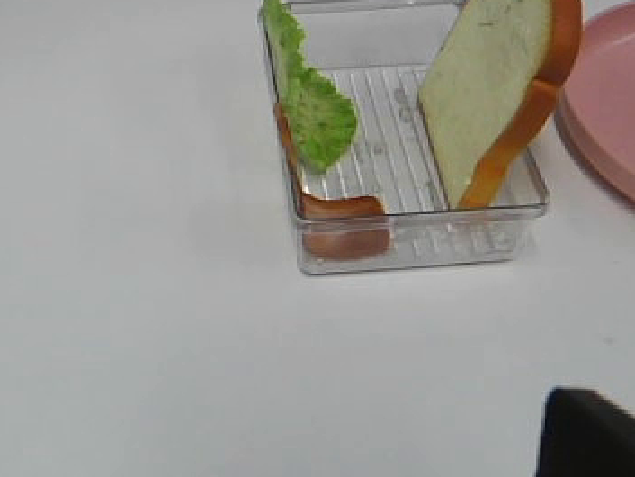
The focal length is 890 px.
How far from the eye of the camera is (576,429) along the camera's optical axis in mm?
111

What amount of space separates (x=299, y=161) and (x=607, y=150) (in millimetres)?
176

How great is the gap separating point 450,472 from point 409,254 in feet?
0.39

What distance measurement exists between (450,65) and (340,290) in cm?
15.7

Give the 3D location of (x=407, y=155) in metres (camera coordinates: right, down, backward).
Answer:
(0.055, -0.051, -0.551)

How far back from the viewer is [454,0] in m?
0.57

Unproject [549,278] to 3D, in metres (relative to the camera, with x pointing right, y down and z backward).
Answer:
(0.126, 0.021, -0.498)

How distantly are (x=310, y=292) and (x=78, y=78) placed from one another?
22.9 centimetres

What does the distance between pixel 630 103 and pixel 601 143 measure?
71mm

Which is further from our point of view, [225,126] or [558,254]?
[225,126]

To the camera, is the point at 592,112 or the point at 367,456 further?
the point at 592,112

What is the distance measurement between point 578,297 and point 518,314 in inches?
1.40

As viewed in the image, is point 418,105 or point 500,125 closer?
point 500,125

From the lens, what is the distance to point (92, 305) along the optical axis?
46.2 cm

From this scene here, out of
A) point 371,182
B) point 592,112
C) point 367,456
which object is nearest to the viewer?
point 367,456

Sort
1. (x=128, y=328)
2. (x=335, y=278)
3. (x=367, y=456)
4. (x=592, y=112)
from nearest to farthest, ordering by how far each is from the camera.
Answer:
(x=367, y=456) < (x=128, y=328) < (x=335, y=278) < (x=592, y=112)

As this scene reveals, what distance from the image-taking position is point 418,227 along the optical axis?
0.46 m

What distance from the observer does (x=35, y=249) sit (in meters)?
0.48

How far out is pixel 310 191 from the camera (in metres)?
0.53

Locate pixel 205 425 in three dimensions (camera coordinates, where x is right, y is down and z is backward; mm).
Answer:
(-53, 89, -422)

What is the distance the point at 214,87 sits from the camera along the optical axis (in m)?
0.58

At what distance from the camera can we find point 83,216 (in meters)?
0.50

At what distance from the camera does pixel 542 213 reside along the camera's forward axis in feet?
1.52
